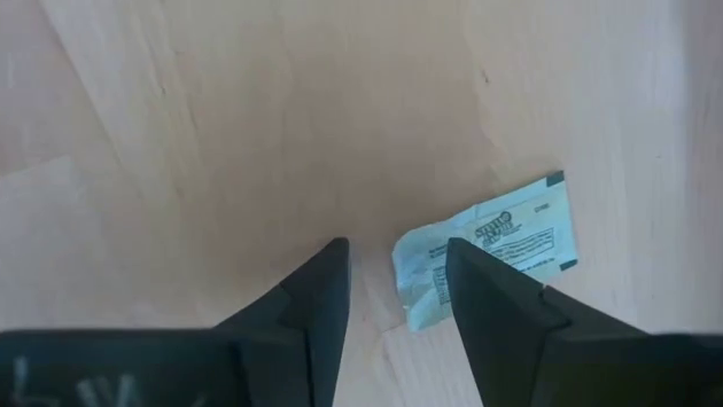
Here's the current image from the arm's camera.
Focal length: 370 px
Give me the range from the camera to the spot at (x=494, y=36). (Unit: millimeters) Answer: The camera sees the spot at (x=494, y=36) at a depth of 95 mm.
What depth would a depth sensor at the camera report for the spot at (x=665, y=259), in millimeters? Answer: The distance between the lens and the spot at (x=665, y=259) is 132 mm.
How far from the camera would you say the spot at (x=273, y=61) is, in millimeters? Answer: Along the camera's viewing axis, the spot at (x=273, y=61) is 83 mm out.
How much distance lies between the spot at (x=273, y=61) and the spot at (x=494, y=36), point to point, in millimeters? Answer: The straight-line distance between the spot at (x=273, y=61) and the spot at (x=494, y=36) is 56 mm.
